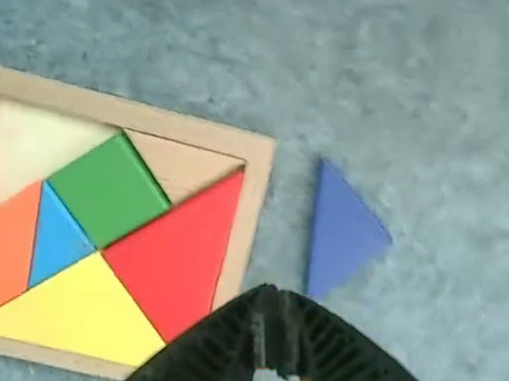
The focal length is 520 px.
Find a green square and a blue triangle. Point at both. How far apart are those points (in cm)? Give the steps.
Green square: pixel (107, 187), depth ≈ 20.8 cm
Blue triangle: pixel (350, 236), depth ≈ 21.3 cm
Difference in the image plane ≈ 9.9 cm
Depth difference = 21.3 - 20.8 = 0.5 cm
Distance = sqrt(difference in the image plane^2 + depth difference^2) = sqrt(9.9^2 + 0.5^2) = 9.9 cm
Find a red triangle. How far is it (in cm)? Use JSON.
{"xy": [166, 263], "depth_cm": 21.6}
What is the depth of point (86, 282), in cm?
21.7
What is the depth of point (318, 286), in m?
0.221
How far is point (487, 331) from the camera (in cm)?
23.4
